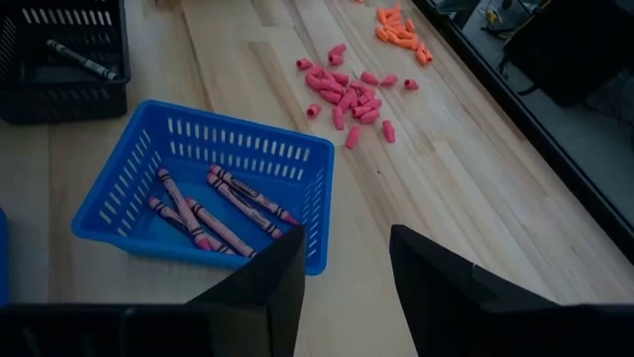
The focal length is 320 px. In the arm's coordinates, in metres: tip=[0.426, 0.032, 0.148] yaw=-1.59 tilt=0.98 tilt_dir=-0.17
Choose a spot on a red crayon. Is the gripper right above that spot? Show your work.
Red crayon: pixel (208, 243)
Spot straight below the gripper: (289, 326)
Offset right in the picture ≈ -0.065 m
Offset up in the picture ≈ 0.050 m
Picture right, in the arm's axes = (cos(yaw), sin(yaw)) = (cos(-1.59), sin(-1.59)) = (-0.019, -1.000)
Picture up, in the arm's axes = (-sin(yaw), cos(yaw)) = (1.000, -0.019)
Move = offset right × picture right + offset up × picture up = -0.065 × (-0.019, -1.000) + 0.050 × (1.000, -0.019) = (0.051, 0.064) m
New position = tip + move = (0.426, 0.032) + (0.051, 0.064) = (0.477, 0.096) m
Distance to move = √(0.051² + 0.064²) = 0.082 m
Lined up (within 0.02 m)? 0.082 ≥ 0.02, so no
